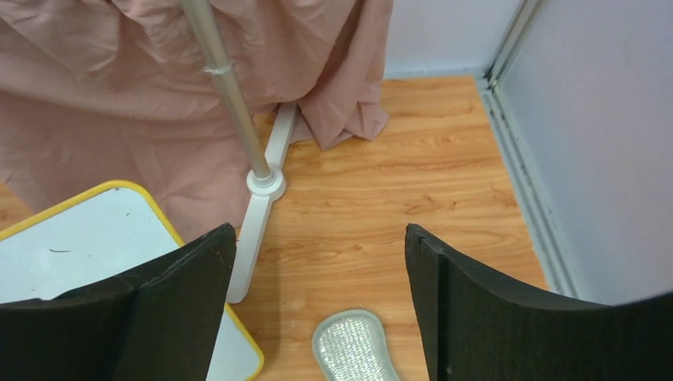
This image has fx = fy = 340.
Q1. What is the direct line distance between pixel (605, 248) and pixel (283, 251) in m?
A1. Just about 0.454 meters.

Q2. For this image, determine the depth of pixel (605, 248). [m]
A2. Depth: 0.472 meters.

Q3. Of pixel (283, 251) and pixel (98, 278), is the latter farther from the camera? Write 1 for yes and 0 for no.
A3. 0

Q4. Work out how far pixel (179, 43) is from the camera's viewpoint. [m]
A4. 0.299 meters from the camera.

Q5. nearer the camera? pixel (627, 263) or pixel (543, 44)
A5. Pixel (627, 263) is in front.

